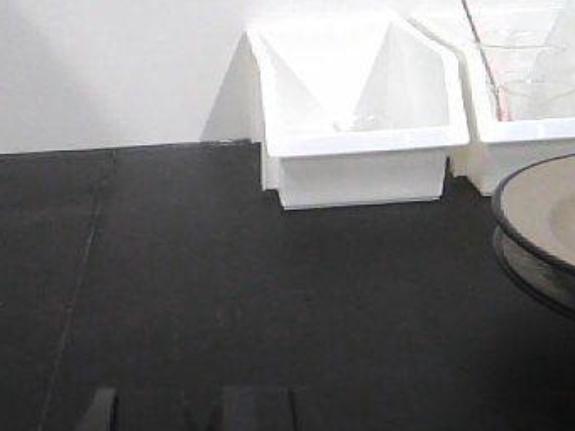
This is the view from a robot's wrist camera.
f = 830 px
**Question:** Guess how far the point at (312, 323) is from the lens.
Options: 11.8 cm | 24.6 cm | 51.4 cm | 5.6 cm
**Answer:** 51.4 cm

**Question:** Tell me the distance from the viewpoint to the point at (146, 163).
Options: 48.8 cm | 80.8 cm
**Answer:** 80.8 cm

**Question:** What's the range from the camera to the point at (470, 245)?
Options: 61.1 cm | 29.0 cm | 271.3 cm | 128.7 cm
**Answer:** 61.1 cm

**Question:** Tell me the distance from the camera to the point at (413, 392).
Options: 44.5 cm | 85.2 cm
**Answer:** 44.5 cm

